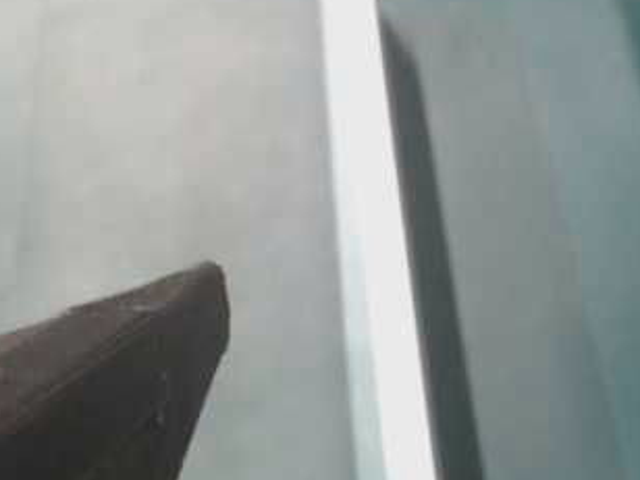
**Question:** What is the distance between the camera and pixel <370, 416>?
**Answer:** I'd estimate 49.4 centimeters.

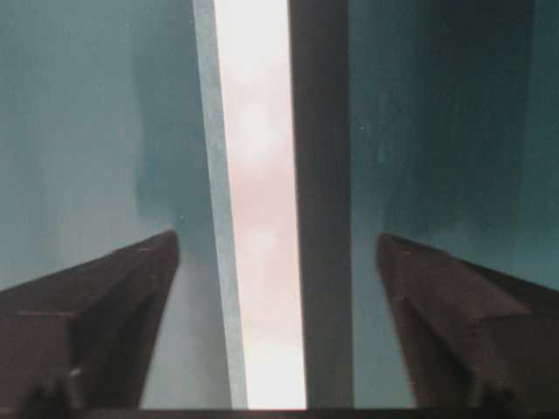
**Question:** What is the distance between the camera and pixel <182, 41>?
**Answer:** I'd estimate 15.5 centimeters.

